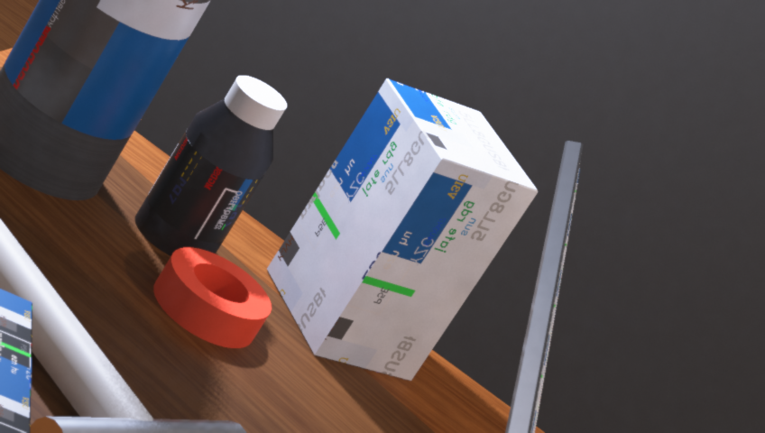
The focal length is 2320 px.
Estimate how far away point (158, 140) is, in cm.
160.2
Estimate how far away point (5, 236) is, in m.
1.08
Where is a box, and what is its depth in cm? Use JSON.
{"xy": [400, 231], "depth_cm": 118.6}
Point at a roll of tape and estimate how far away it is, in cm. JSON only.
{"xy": [212, 298], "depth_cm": 116.1}
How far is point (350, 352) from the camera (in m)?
1.22
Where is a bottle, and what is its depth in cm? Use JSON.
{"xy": [213, 170], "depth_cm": 120.1}
